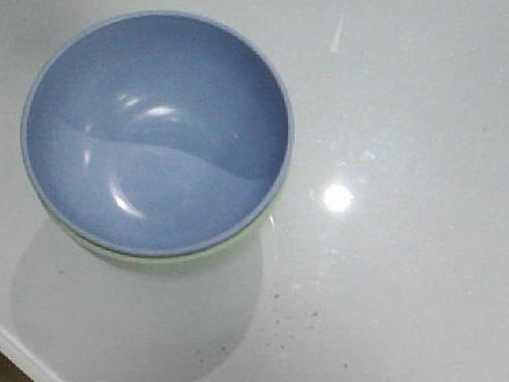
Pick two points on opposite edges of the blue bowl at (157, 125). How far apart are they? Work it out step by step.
True size ≈ 13.4 cm
Opposite edges: (22, 135), (291, 135)
Size in the image = 291 - 22 = 269 px
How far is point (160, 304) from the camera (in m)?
0.368
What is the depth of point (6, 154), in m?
0.410
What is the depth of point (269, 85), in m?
0.345
